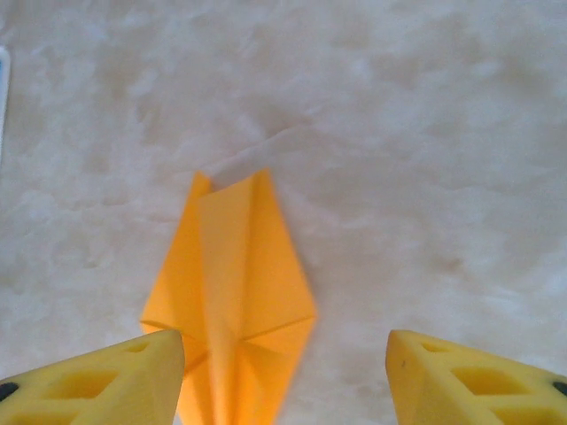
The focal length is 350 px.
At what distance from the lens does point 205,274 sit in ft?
0.697

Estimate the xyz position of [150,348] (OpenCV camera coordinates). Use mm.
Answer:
(-30, 30, 78)

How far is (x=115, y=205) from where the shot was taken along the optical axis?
9.62 inches

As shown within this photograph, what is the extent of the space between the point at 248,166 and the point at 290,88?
6.2cm

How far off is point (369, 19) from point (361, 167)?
4.29 inches

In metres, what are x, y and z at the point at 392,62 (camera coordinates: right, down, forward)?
(0.074, -0.105, 0.235)

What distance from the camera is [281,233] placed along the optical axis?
0.728 ft

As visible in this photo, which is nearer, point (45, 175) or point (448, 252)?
point (448, 252)

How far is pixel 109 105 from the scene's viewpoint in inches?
10.16

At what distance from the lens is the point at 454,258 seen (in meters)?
0.210

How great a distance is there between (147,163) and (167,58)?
0.081 m

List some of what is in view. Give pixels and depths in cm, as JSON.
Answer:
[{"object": "plane", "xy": [235, 283], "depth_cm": 21.4}]

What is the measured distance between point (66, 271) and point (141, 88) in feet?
0.464

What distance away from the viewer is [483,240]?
0.687ft

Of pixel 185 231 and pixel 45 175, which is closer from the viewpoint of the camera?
pixel 185 231

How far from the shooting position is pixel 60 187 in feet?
0.828

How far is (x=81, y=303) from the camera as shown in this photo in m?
0.235

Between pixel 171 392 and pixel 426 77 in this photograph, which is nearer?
pixel 171 392
